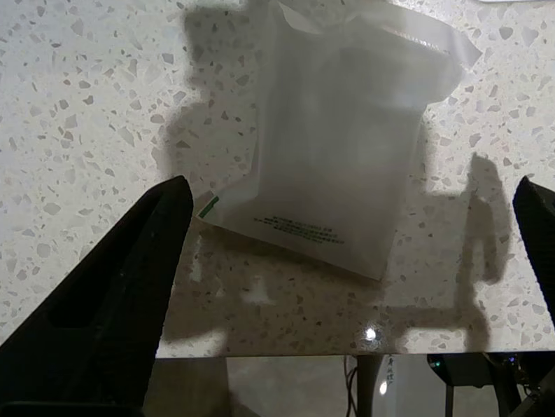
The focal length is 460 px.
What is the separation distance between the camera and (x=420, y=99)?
13.6 centimetres

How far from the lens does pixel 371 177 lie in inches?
5.58

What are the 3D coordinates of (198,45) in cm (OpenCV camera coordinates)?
(-2.6, -5.4, 15.5)

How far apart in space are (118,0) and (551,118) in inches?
5.85

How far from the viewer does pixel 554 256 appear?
0.349ft

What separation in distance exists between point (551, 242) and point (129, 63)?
14.1 cm

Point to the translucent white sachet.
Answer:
(337, 149)

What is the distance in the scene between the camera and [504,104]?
0.486 ft

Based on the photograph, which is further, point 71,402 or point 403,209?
point 403,209

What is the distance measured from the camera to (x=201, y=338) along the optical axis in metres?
0.187

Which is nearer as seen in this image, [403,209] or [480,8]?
[480,8]

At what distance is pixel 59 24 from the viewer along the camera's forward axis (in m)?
0.158

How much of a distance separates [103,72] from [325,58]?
0.257 feet

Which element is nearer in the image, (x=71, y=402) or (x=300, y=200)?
(x=71, y=402)

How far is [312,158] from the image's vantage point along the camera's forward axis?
0.138m

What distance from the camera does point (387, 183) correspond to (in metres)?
0.144

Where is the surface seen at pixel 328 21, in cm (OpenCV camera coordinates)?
(1.7, -6.0, 14.8)

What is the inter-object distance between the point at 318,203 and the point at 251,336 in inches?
2.85
